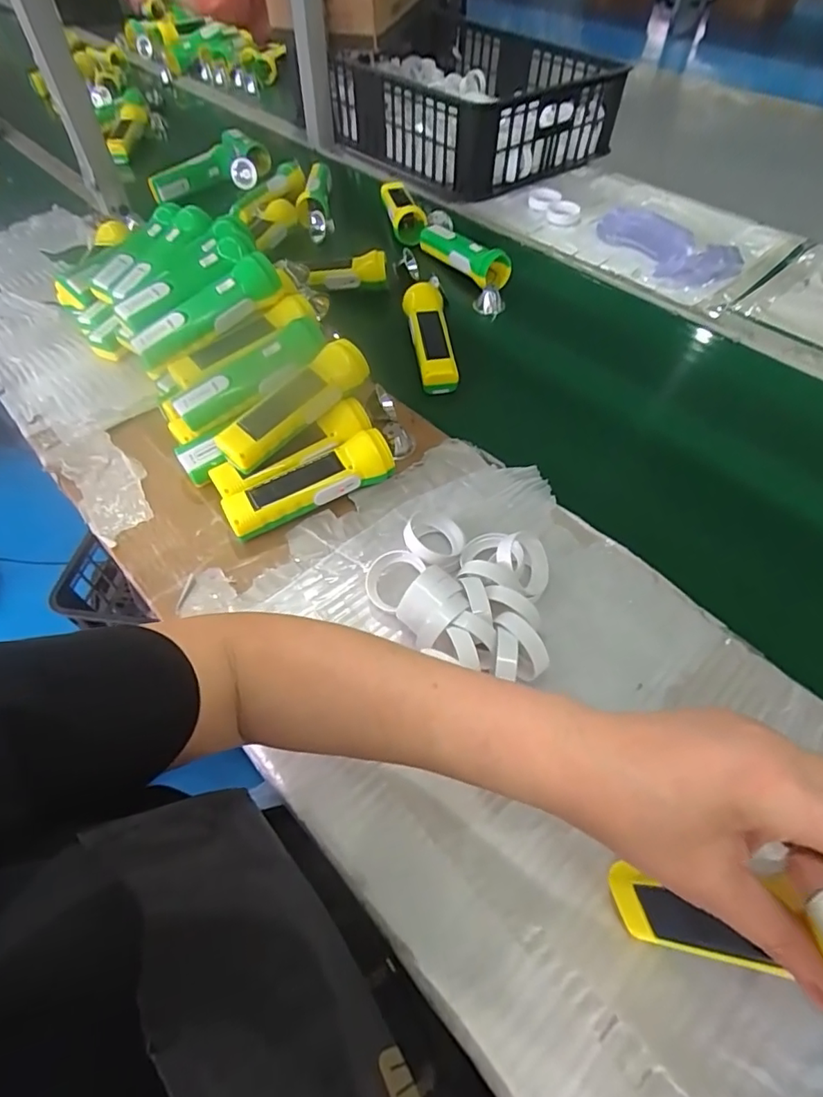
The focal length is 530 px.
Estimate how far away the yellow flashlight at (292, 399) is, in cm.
51.4
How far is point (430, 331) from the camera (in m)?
0.63
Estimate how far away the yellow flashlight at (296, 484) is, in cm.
50.3
